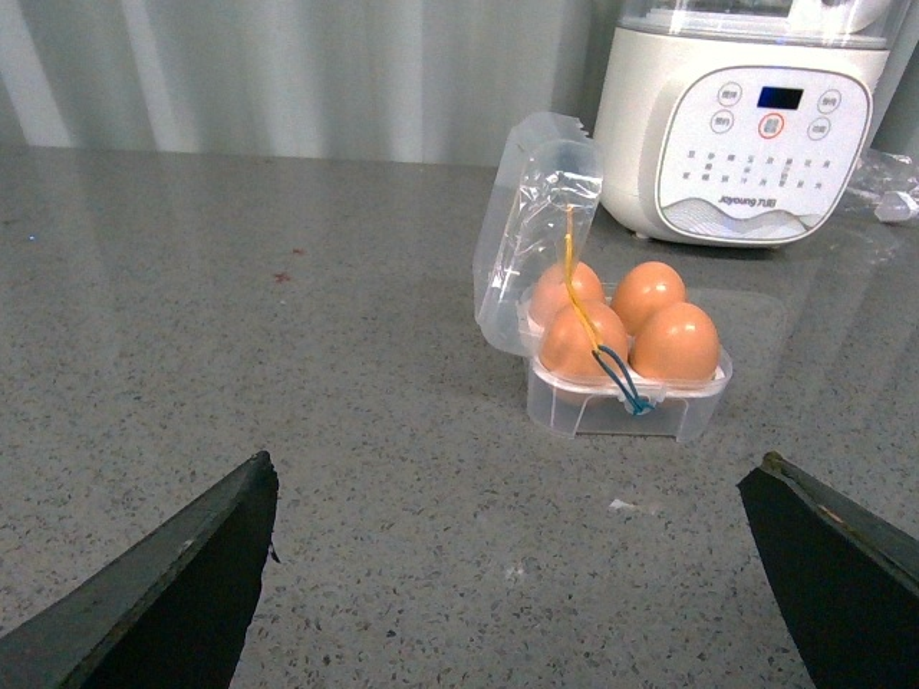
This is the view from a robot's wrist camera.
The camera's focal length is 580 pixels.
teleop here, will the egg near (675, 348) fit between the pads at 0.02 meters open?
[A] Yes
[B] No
B
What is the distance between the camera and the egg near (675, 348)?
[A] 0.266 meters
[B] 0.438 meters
A
